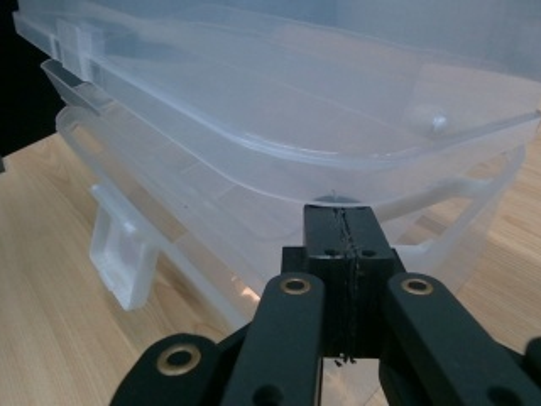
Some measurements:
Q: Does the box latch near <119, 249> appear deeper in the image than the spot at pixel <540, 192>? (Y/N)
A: N.
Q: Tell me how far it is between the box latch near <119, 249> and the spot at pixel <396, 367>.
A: 201 mm.
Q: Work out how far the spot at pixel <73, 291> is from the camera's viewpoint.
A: 316 mm.
